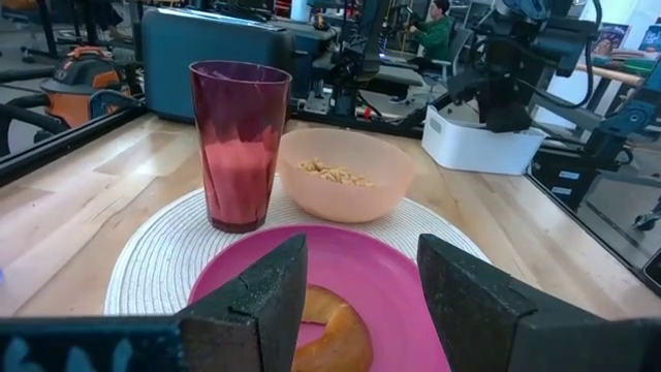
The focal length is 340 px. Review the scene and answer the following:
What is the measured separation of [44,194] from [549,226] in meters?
0.636

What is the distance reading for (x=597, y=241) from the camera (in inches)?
18.23

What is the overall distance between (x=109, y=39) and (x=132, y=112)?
447.4cm

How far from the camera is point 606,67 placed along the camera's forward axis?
2.317m

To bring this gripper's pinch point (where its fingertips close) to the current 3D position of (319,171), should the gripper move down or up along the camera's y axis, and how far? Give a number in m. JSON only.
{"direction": "up", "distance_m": 0.044}

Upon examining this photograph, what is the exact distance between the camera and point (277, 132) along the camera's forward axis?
315 mm

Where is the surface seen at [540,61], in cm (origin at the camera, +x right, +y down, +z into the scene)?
(31.6, -19.5, 50.7)

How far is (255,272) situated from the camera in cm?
7.7

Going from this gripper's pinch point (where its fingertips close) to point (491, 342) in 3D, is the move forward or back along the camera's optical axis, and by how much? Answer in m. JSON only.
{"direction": "back", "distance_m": 0.044}

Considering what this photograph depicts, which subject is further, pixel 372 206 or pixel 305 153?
pixel 305 153

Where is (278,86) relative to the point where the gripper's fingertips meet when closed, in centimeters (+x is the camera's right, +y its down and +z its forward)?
(-5.7, -10.7, 17.6)

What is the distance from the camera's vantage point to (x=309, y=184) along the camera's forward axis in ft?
1.149

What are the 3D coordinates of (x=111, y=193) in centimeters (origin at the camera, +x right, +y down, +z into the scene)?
(-25.3, 0.5, 37.7)

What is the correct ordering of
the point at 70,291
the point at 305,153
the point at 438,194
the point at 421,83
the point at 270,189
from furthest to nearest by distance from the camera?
the point at 421,83, the point at 438,194, the point at 305,153, the point at 270,189, the point at 70,291

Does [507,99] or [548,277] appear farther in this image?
[507,99]

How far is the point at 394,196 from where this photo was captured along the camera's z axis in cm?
37.3

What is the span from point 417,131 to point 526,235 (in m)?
0.356

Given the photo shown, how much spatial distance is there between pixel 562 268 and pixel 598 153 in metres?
0.522

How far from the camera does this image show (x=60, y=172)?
1.306 ft

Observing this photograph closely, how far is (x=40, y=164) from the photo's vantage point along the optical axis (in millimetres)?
398

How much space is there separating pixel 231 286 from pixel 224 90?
0.231m

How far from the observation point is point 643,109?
69.4 centimetres

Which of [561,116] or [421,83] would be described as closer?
[421,83]

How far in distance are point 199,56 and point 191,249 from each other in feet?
1.153

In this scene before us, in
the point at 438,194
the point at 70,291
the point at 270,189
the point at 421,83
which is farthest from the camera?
the point at 421,83

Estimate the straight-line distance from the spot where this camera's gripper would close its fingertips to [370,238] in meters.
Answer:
0.224

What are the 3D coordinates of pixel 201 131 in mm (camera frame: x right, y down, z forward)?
(-117, -51, 298)
